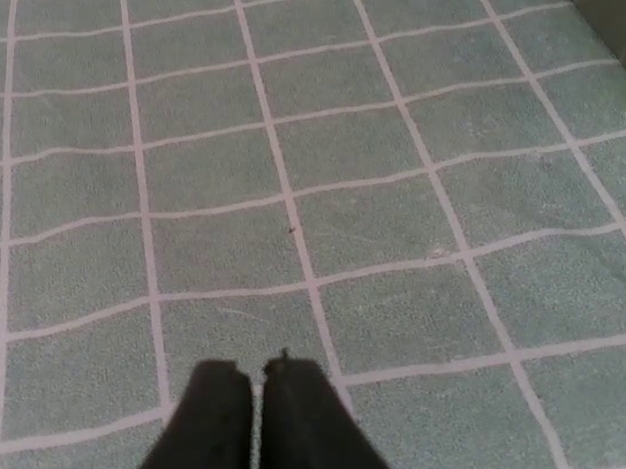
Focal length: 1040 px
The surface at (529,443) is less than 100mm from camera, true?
no
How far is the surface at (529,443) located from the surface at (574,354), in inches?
1.3in
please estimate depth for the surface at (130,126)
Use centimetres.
36.6cm
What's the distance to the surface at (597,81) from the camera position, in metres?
0.372m
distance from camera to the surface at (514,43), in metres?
0.390m
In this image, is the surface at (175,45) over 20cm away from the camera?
yes
